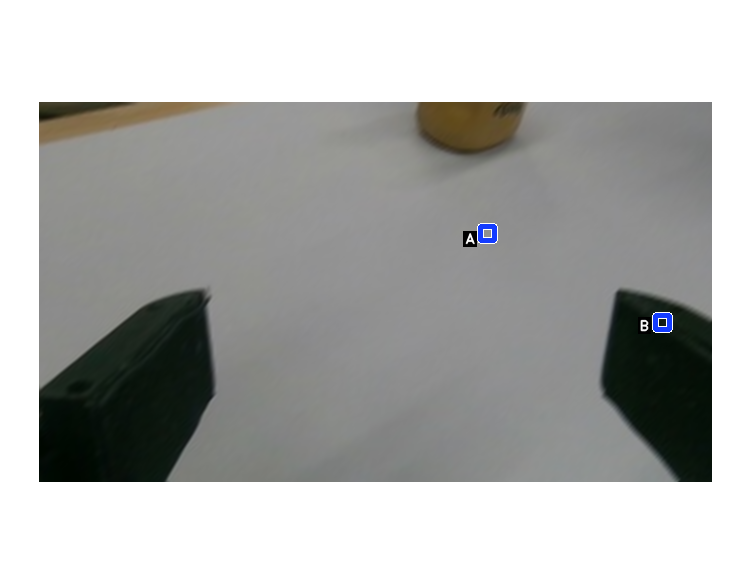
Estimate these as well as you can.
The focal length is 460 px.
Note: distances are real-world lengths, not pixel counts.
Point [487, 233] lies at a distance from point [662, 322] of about 20.2 cm.
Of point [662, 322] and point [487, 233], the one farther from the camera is point [487, 233].
